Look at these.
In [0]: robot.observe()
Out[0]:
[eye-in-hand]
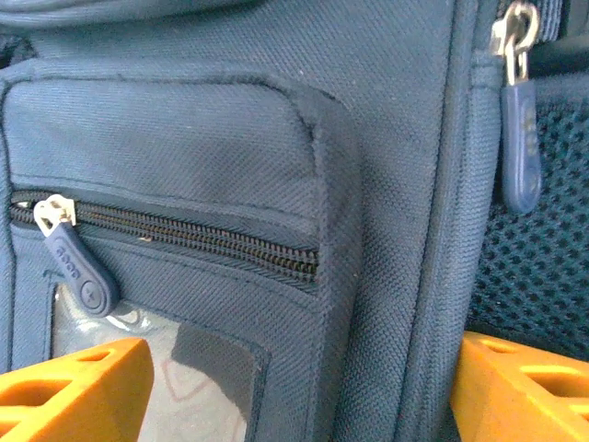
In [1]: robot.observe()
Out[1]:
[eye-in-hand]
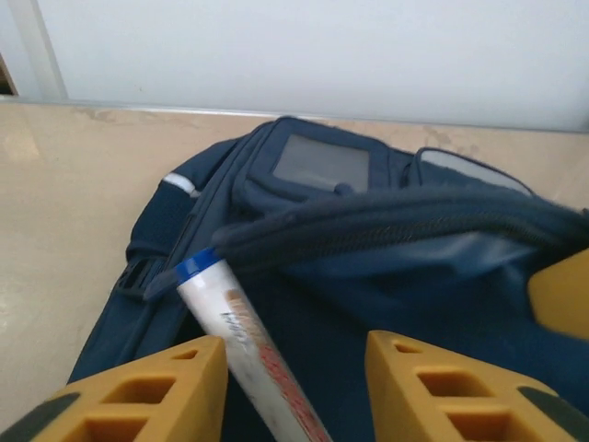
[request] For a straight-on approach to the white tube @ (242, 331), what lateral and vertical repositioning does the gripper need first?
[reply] 1.4 centimetres to the left, 0.0 centimetres up
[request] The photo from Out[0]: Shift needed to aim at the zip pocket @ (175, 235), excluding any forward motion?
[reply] 3.3 centimetres to the left, 2.4 centimetres up
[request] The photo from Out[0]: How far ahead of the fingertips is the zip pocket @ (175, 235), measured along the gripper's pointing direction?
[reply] About 1.8 centimetres
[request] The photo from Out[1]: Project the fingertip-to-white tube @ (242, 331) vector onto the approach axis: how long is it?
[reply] About 0.6 centimetres
